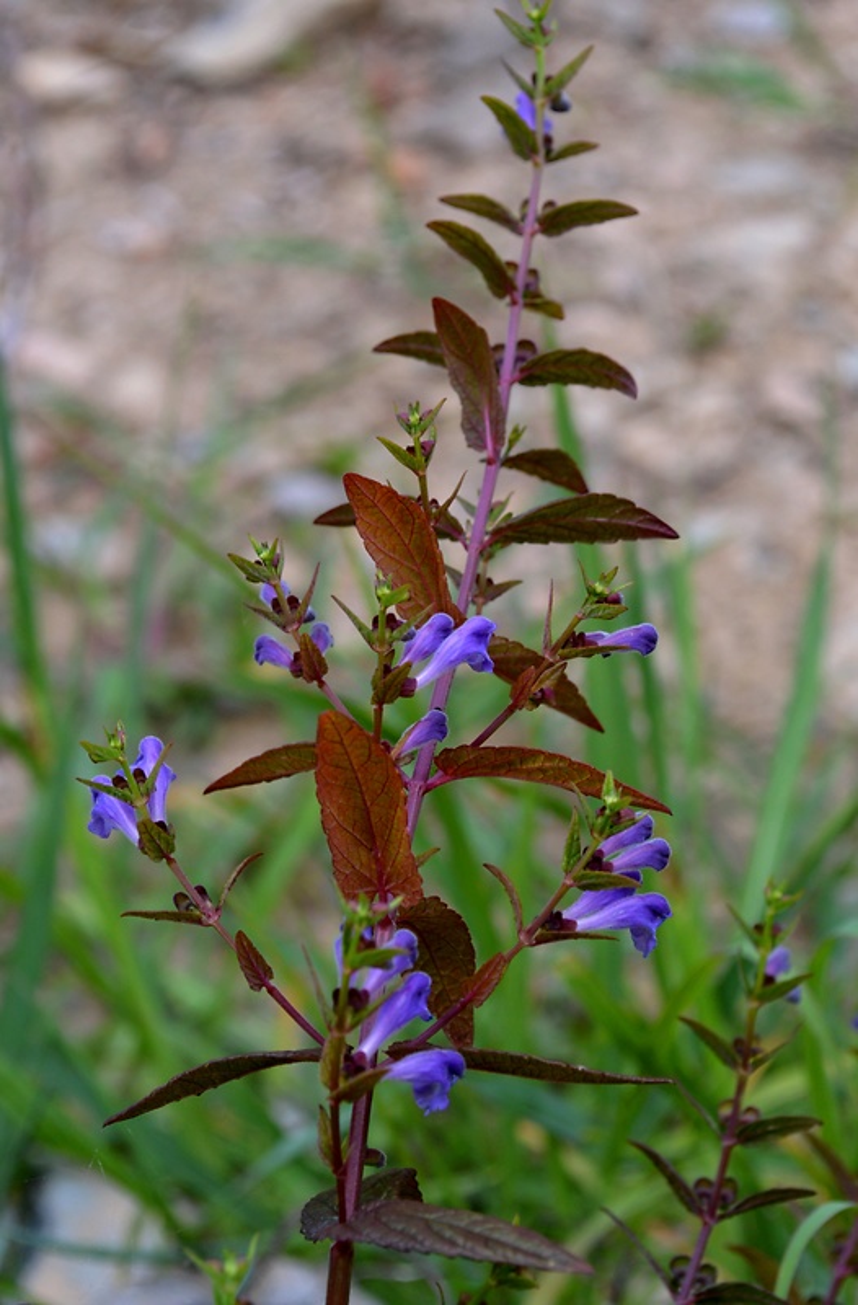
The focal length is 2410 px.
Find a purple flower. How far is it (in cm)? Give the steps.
Position in the image: (124, 811)
Opposite edges: (98, 837), (162, 744)
Apparent size = √((162 - 98)² + (837 - 744)²) = 113 px
True size ≈ 1.7 cm
Depth = focal length × true size / apparent size = 2410 × 1.7 / 113 = 36.3 cm
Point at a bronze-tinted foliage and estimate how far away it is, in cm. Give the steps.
Position in the image: (364, 814)
Opposite edges: (335, 712), (387, 898)
Apparent size = √((387 - 335)² + (898 - 712)²) = 193 px
True size ≈ 2.8 cm
Depth = focal length × true size / apparent size = 2410 × 2.8 / 193 = 35.0 cm
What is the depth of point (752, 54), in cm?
144.9
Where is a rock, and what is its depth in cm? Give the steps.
Position in the image: (67, 79)
Opposite edges: (15, 70), (124, 87)
Apparent size = √((124 - 15)² + (87 - 70)²) = 110 px
True size ≈ 6.8 cm
Depth = focal length × true size / apparent size = 2410 × 6.8 / 110 = 149.0 cm
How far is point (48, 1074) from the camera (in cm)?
67.0
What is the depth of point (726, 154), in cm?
137.6
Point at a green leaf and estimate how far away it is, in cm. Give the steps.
Position in the image: (455, 1237)
Opposite edges: (338, 1224), (589, 1269)
Apparent size = √((589 - 338)² + (1269 - 1224)²) = 255 px
True size ≈ 3.5 cm
Depth = focal length × true size / apparent size = 2410 × 3.5 / 255 = 33.1 cm
